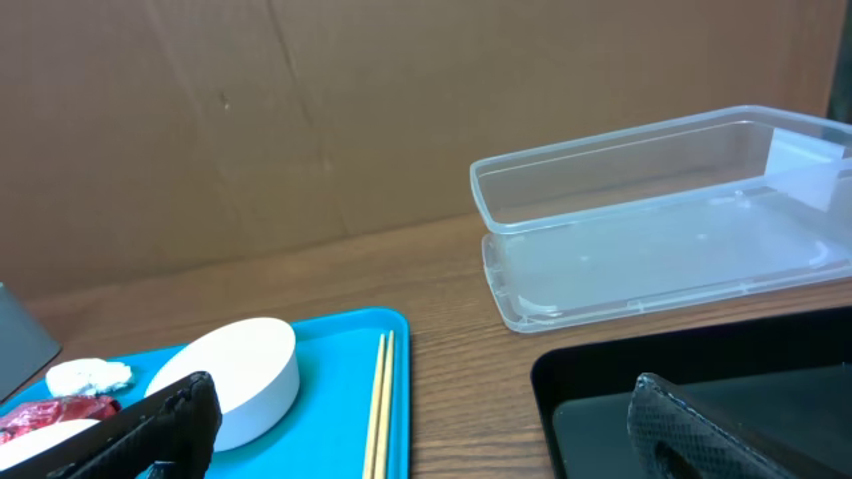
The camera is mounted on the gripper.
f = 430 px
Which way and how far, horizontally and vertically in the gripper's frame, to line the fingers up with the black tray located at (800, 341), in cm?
The gripper should go 24.6 centimetres right and 10.6 centimetres down.
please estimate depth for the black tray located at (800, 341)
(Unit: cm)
About 27.9 centimetres from the camera.
